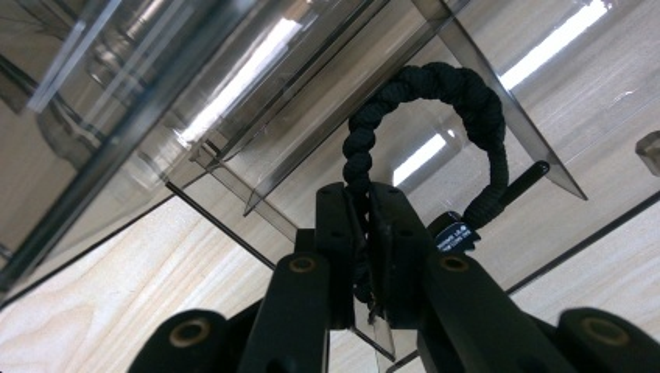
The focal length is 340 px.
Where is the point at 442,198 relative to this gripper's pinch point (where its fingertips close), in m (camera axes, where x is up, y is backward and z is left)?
(0.003, -0.032, -0.039)

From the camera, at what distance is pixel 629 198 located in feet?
0.463

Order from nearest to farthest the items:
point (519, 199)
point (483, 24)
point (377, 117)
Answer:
point (377, 117)
point (483, 24)
point (519, 199)

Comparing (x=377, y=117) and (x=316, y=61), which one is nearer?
(x=377, y=117)

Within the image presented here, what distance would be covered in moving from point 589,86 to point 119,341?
25.0 centimetres

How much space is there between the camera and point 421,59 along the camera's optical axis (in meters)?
0.128

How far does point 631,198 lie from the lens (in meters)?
0.141

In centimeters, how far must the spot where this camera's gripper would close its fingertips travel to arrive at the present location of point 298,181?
4.1

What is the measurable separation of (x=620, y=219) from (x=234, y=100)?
0.168m

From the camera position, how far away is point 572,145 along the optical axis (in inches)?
5.34

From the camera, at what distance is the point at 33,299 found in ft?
0.572

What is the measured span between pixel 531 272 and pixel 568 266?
1.6 cm

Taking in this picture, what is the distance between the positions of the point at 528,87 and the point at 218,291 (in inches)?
6.43

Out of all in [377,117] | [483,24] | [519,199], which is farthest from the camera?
[519,199]

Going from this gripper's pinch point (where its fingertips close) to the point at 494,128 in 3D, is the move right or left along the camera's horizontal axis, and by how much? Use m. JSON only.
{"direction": "right", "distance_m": 0.032}

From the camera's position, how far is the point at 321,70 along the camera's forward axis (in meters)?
0.131

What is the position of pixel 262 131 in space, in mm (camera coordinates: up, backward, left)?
(23, -140, 28)

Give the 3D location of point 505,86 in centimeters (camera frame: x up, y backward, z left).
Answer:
(3.9, -13.0, -6.8)

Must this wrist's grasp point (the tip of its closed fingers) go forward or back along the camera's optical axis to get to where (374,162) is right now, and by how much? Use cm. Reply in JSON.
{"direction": "forward", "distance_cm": 2.8}

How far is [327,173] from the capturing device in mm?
144

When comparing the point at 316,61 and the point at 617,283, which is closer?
the point at 316,61

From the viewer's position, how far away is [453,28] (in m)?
0.124

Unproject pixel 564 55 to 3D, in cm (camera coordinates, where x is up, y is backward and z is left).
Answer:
(4.9, -12.5, -8.8)

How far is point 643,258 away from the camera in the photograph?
15.0cm

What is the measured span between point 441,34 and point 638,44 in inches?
2.82

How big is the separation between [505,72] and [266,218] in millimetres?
114

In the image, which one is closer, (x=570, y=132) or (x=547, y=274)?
(x=570, y=132)
